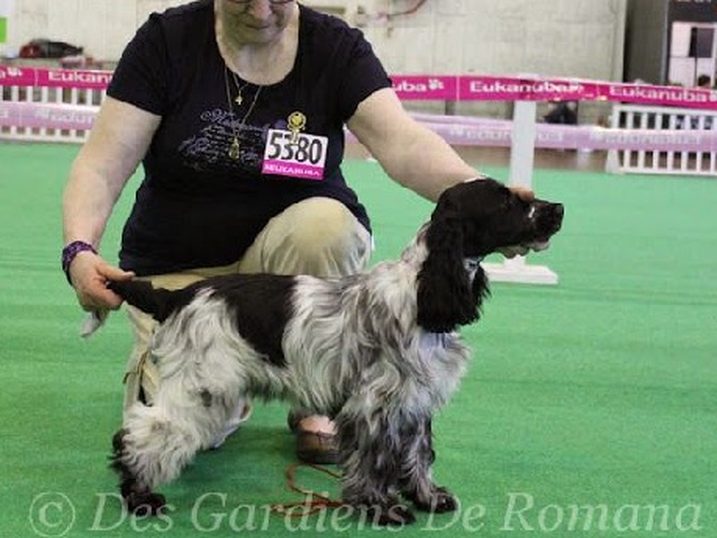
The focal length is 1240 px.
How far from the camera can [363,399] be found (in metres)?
2.43

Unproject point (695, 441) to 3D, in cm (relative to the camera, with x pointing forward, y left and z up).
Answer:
(317, -86, -44)

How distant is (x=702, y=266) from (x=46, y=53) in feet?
50.8

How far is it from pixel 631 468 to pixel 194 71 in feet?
4.50

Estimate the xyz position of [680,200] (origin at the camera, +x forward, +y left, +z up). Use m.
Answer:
(11.11, -2.88, 0.61)

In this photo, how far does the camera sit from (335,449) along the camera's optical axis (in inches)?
114

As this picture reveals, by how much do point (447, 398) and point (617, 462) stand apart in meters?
0.68

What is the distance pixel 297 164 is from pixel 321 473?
0.71 m

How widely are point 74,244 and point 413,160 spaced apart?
0.76 meters

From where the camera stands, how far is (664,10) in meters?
23.0

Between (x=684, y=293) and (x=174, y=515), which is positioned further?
(x=684, y=293)

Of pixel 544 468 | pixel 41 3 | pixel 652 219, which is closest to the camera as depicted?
pixel 544 468

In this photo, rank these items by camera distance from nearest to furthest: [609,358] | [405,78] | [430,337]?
[430,337], [609,358], [405,78]

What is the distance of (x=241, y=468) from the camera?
2.87m

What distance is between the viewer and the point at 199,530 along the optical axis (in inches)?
94.9

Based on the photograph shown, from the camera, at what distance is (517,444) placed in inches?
122

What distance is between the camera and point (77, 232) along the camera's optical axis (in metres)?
2.63

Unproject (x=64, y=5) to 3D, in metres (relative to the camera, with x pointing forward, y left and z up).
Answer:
(20.83, 4.93, 4.41)

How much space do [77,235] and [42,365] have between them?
125cm

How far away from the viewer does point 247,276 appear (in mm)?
2555

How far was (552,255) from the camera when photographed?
22.7 ft

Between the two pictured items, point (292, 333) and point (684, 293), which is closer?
point (292, 333)

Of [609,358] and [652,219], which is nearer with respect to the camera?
[609,358]
